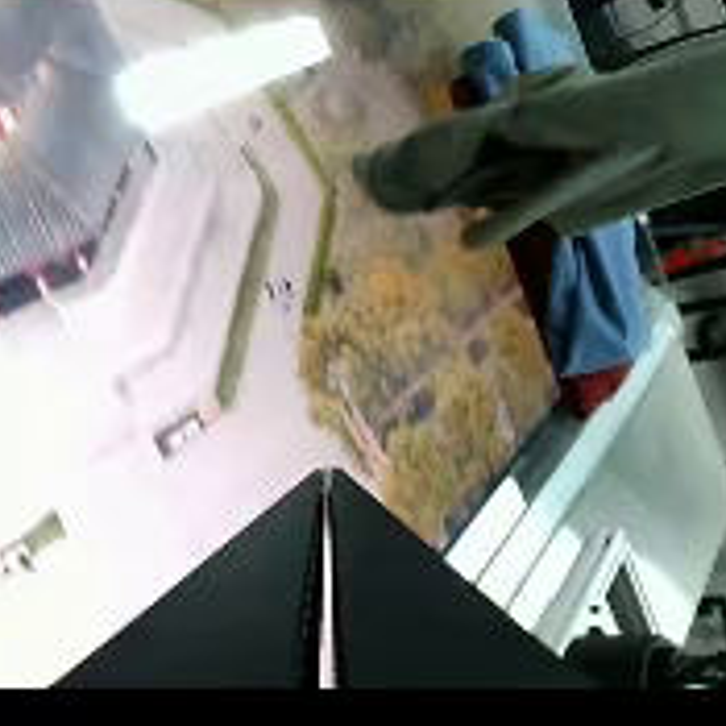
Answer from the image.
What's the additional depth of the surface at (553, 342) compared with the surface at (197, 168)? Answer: about 30.0 centimetres
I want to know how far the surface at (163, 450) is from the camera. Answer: about 53.1 centimetres
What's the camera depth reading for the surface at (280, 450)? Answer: about 60.3 centimetres
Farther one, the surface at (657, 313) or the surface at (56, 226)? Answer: the surface at (657, 313)
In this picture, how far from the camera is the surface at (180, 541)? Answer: about 53.2 centimetres
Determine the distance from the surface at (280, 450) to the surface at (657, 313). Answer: about 64.6 centimetres
